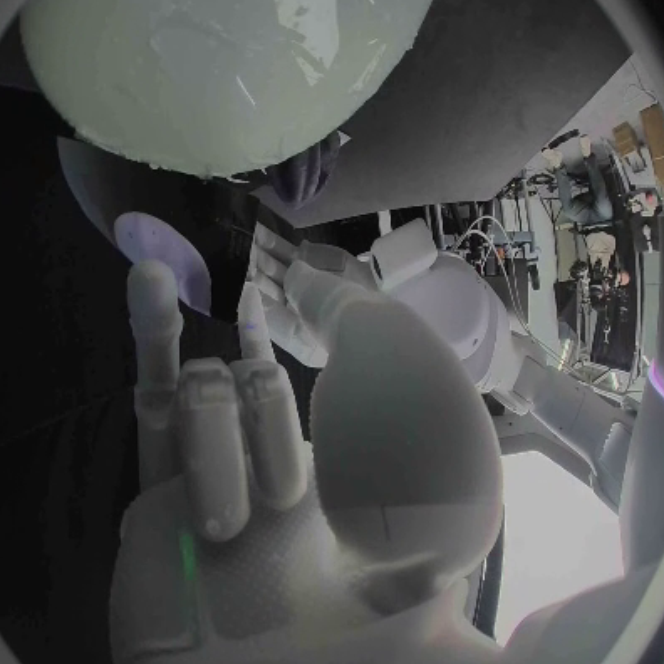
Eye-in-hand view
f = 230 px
For this image, determine the depth of the spot at (483, 185). -> 17.3 in
How long would a straight line from the spot at (418, 109) to the spot at (274, 247) be? -> 11.0 in
Q: distance between the spot at (118, 384) and the spot at (418, 197)? -> 32.2 in
Report the depth difference of the spot at (118, 384) with respect to the spot at (274, 247). -> 6.2 in
camera to the spot at (425, 183) distance pls -> 18.0 in
